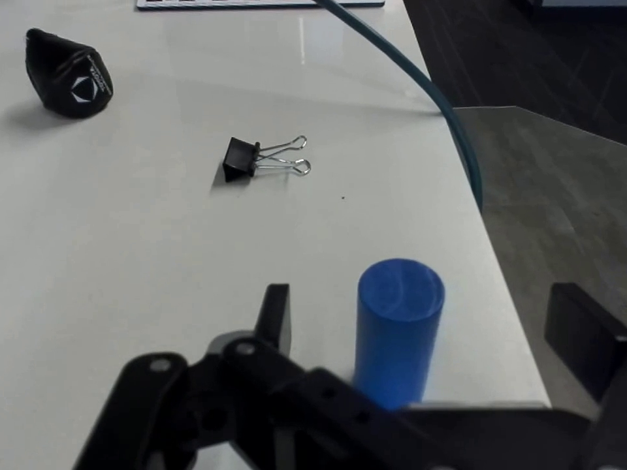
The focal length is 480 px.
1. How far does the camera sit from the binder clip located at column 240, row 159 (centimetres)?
32.3 centimetres
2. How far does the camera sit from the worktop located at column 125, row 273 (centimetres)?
26.4 centimetres
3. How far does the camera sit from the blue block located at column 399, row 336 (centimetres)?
15.7 centimetres
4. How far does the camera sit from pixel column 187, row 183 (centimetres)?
32.6 centimetres
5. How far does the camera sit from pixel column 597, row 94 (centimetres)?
237.0 centimetres
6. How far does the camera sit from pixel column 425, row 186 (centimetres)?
31.1 centimetres
